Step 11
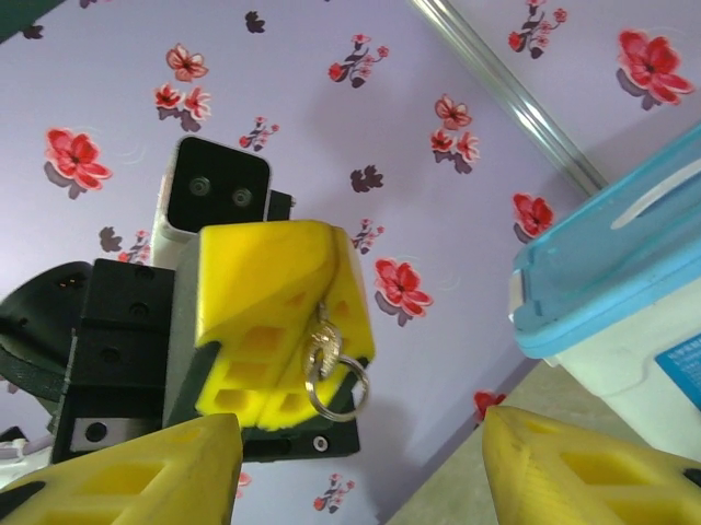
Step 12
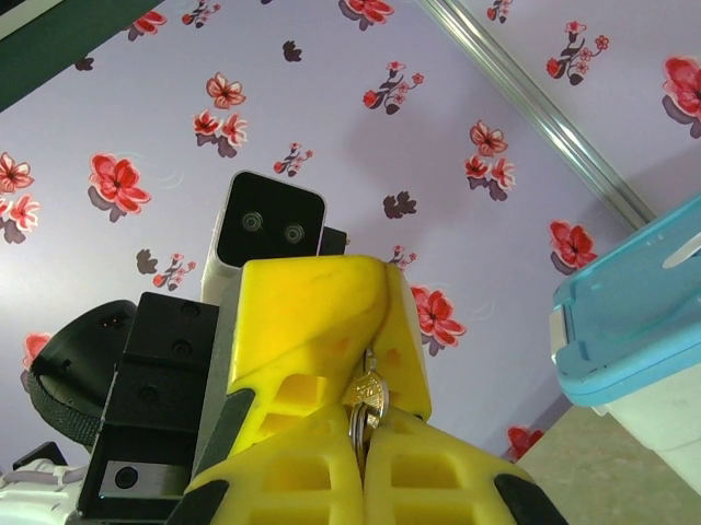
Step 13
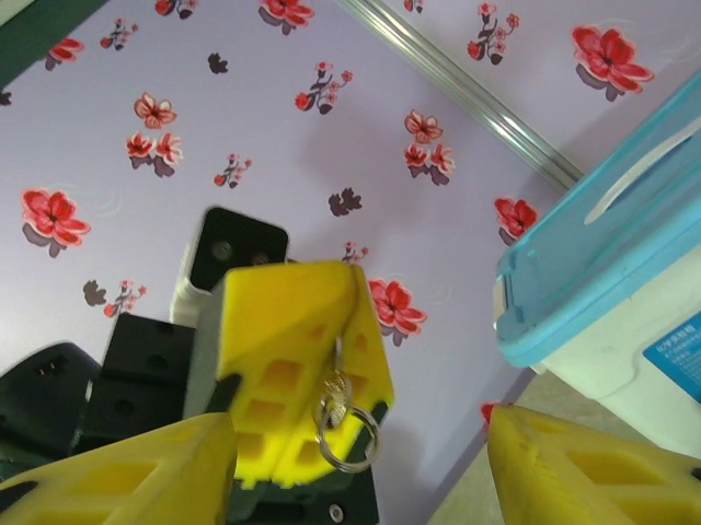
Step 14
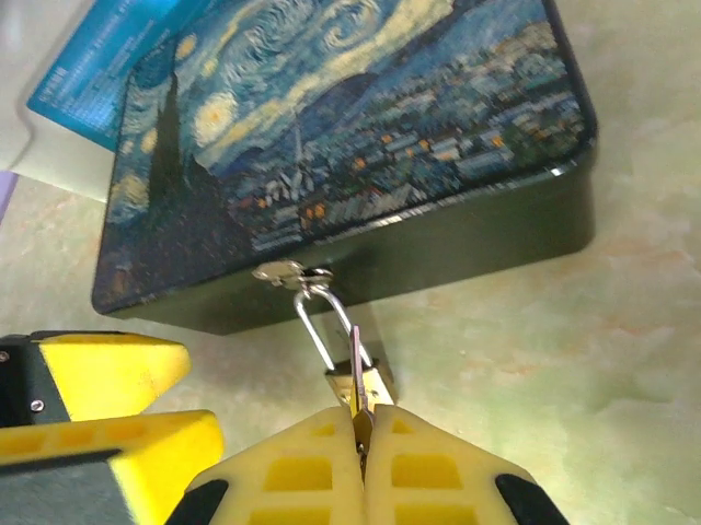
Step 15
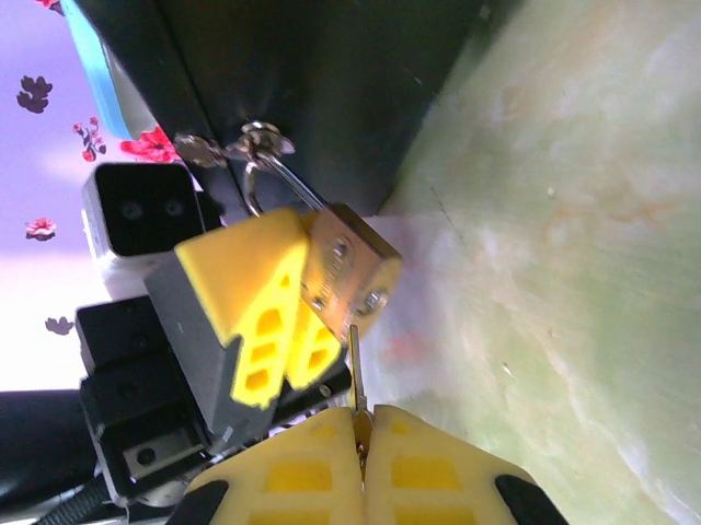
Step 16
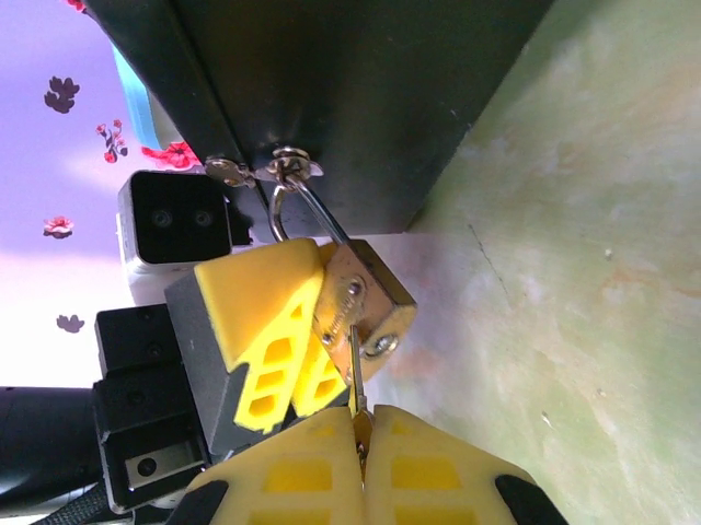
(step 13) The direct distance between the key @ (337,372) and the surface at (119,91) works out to 79 cm.
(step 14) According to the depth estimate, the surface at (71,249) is 43 cm from the camera.
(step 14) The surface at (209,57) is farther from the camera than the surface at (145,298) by 4 cm.
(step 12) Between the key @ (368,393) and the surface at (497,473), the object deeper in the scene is the key @ (368,393).
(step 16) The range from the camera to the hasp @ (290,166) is 13 cm.
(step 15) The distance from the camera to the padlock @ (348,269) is 11 cm.
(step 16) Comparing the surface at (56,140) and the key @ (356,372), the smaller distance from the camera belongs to the key @ (356,372).
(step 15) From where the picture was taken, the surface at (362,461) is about 7 cm away.
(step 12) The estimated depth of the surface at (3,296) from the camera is 65 cm.
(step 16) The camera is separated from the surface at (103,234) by 71 cm.
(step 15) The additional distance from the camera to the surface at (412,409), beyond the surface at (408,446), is 15 cm.
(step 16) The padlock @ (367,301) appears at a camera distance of 10 cm.
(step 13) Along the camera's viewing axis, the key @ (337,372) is 11 cm out.
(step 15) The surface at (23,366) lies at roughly 71 cm from the camera.
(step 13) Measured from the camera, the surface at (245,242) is 19 cm away.
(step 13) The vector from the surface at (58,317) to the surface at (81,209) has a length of 17 cm.
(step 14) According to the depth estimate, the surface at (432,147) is 15 cm from the camera.
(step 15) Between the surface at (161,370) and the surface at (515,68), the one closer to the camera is the surface at (515,68).
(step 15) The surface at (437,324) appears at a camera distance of 18 cm.
